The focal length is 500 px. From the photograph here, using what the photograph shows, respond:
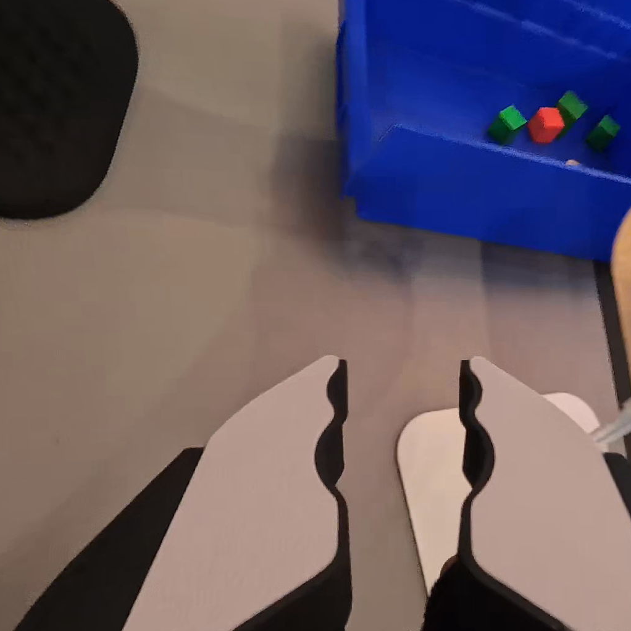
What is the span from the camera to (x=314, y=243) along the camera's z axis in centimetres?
37.2

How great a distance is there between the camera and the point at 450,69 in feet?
1.577

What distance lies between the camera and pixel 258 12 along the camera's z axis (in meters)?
0.461

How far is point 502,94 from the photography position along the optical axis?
1.584 feet

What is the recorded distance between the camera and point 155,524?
0.259 ft

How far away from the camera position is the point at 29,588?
25.1cm

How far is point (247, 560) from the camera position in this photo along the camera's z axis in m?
0.070

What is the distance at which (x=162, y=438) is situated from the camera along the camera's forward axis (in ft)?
0.963
